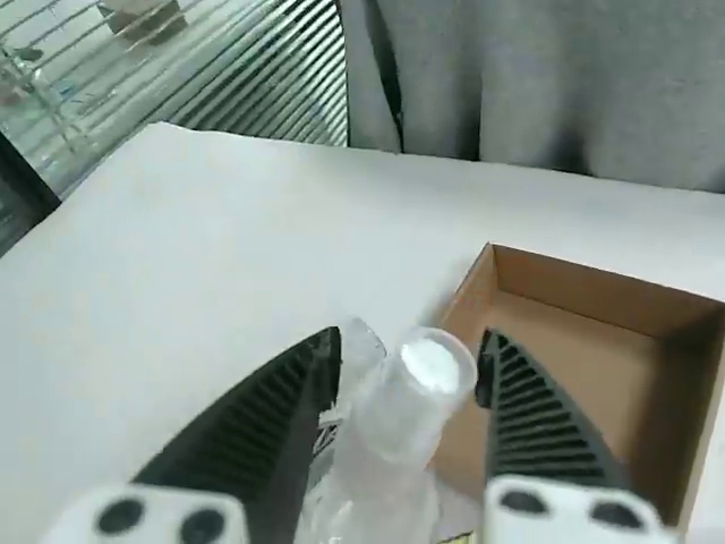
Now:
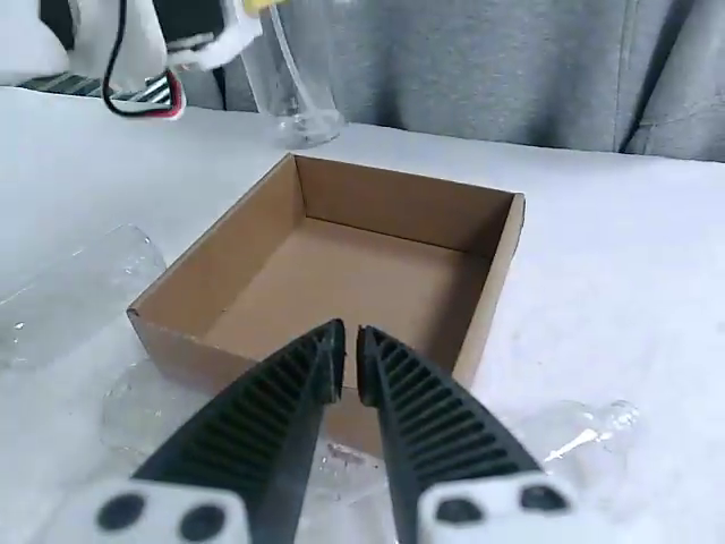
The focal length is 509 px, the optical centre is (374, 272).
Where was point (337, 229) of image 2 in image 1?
[529, 303]
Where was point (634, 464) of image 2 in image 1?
out of view
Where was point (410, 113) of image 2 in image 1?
[599, 161]
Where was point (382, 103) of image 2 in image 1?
[568, 147]
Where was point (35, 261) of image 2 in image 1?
[276, 320]
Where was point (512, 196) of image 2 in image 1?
[722, 306]
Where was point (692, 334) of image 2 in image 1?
out of view
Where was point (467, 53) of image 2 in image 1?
[671, 112]
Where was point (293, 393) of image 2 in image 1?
on the gripper
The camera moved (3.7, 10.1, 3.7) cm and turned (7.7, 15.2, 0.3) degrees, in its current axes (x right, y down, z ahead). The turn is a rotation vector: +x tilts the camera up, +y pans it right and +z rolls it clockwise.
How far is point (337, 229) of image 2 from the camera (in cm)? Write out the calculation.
Match in image 1: (529, 303)
Lens distortion: small
Without the rotation = (529, 303) rotated by (-7.7, -15.2, -0.3) degrees = (391, 370)
Disparity in y = 370 − 229 = 141 px
Pixels from centre = 370 − 272 = 98 px
Depth = (focal length × move down − pixels from centre × move ahead) ÷ disparity = (509 × 10.1 − 98 × 3.7) ÷ 141 = (5140.9 − 362.6) ÷ 141 = 4778.3 ÷ 141 = 33.9 cm
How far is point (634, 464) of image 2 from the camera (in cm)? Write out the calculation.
Match in image 1: out of view, so can't triangulate
Estimated depth ≈ 21.9 cm
